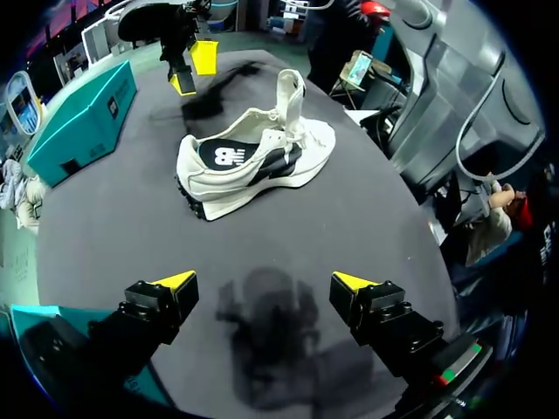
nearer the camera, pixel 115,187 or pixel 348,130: pixel 115,187
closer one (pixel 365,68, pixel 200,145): pixel 200,145
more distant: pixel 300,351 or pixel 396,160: pixel 396,160
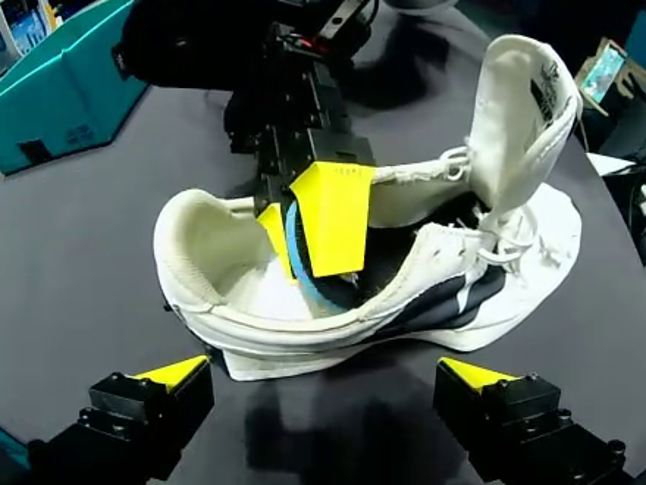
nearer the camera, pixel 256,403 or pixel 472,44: pixel 256,403
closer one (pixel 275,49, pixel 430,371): pixel 275,49
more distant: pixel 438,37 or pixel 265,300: pixel 438,37
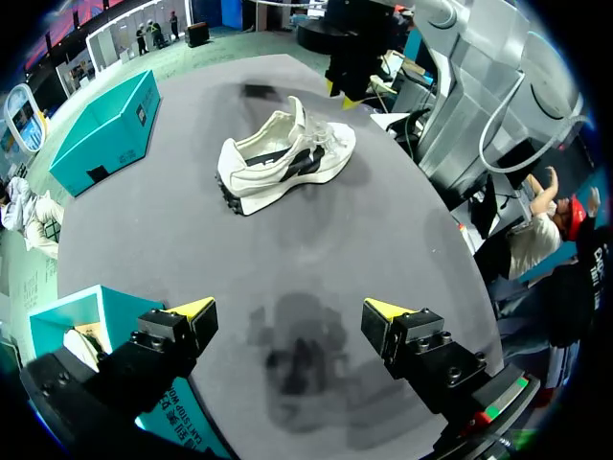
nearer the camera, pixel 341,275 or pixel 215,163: pixel 341,275
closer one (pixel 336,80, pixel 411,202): pixel 336,80
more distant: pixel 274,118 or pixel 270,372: pixel 274,118
